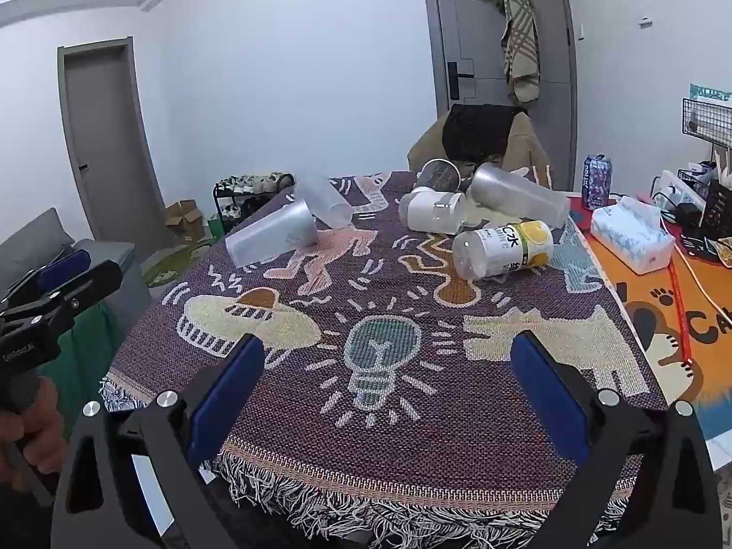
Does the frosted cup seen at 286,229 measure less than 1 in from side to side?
Nope
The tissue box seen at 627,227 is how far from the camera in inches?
Roughly 15.0 in
